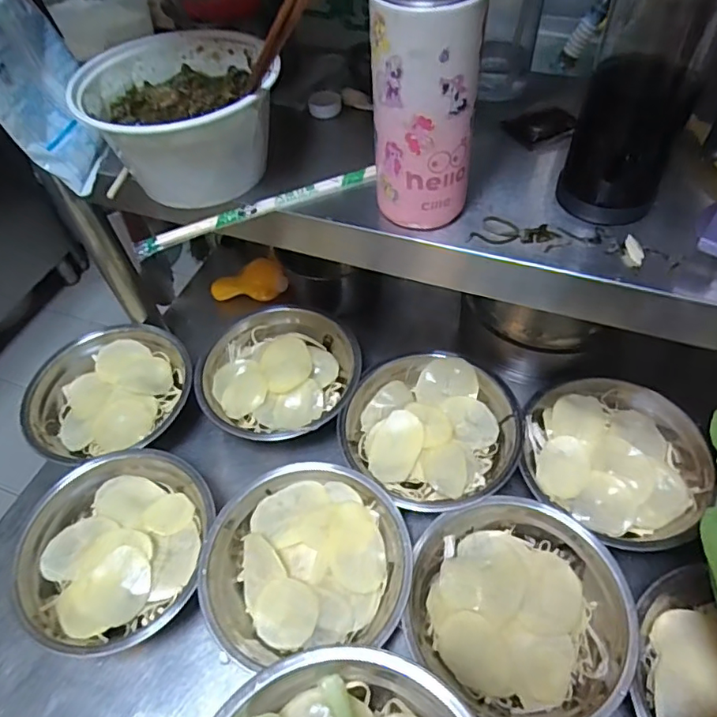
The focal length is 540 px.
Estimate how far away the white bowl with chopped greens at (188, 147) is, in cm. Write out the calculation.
Opposite edges: (66, 102), (269, 102)
Real span: about 16.8 cm
Apparent span = 269 - 66 = 203 px
Depth = focal length * real span / apparent span = 540 * 16.8 / 203 = 44.7 cm
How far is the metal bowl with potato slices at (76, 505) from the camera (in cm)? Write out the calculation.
Opposite edges: (114, 453), (114, 653)
Real span: about 20.0 cm
Apparent span = 653 - 453 = 200 px
Depth = focal length * real span / apparent span = 540 * 20.0 / 200 = 54.0 cm
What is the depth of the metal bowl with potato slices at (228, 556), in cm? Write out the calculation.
Opposite edges: (197, 570), (412, 570)
Real span: about 21.0 cm
Apparent span = 412 - 197 = 215 px
Depth = focal length * real span / apparent span = 540 * 21.0 / 215 = 52.7 cm
